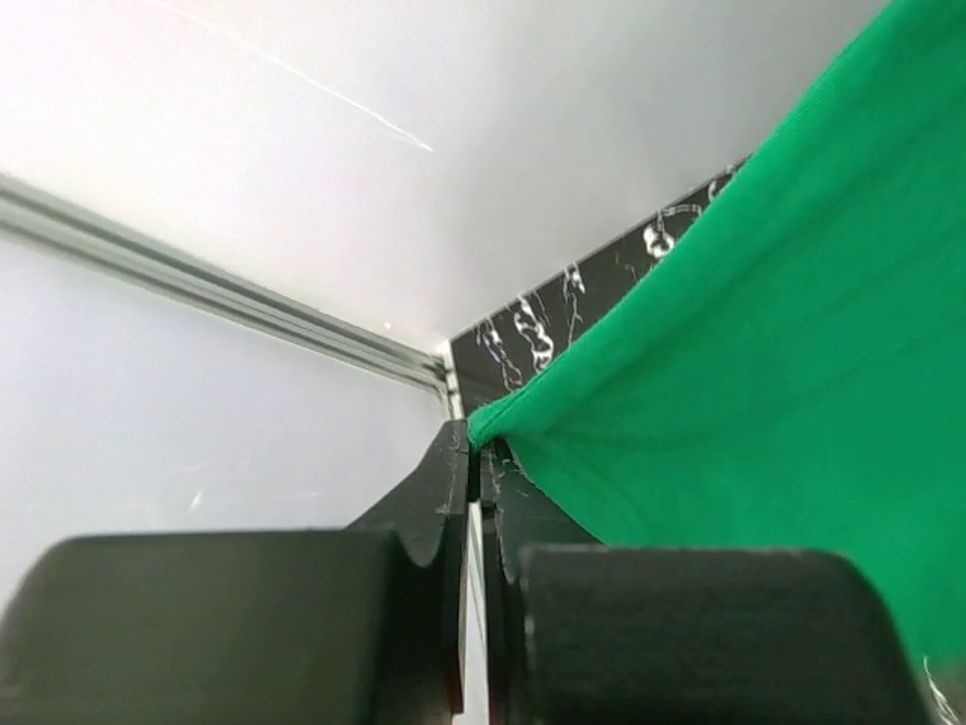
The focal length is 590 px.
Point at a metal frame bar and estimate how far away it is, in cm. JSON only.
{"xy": [52, 222], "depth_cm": 42.4}
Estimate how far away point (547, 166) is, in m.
0.507
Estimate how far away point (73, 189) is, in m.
0.428
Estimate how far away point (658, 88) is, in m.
0.460
